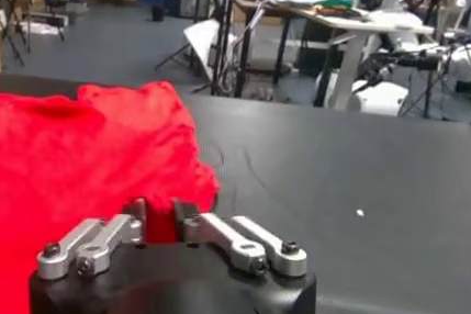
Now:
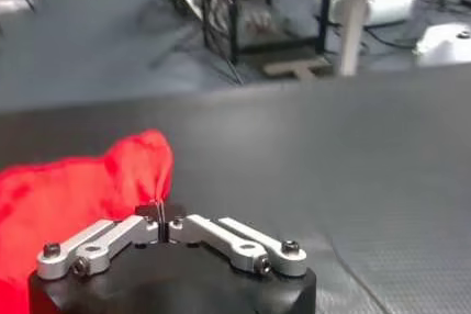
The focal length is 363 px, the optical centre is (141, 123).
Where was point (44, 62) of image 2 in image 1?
hidden
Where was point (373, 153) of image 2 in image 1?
[290, 137]
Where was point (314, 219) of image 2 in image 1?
[245, 154]
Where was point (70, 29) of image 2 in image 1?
[92, 62]
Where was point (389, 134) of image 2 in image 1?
[303, 132]
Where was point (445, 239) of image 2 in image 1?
[309, 172]
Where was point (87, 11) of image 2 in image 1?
[110, 50]
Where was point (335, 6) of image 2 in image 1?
[330, 95]
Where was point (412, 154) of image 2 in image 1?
[311, 141]
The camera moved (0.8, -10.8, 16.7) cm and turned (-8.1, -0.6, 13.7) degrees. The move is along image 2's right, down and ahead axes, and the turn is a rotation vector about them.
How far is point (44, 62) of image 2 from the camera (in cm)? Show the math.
In image 1: hidden, so can't triangulate
Estimated depth ~ 265.3 cm
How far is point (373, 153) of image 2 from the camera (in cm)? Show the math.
In image 1: (290, 137)
Lens distortion: small
With the camera's turn undone = (290, 137) rotated by (8.1, 0.6, -13.7) degrees = (289, 49)
Shift in y = 49 - 153 = -104 px
Pixels from centre = 49 - 123 = -74 px
Depth = (focal length * move down - pixels from centre * move ahead) / shift = (363 * (-10.8) - (-74) * 16.7) / (-104) = (-3920.4 - (-1235.8)) / (-104) = -2684.6 / (-104) = 25.8 cm
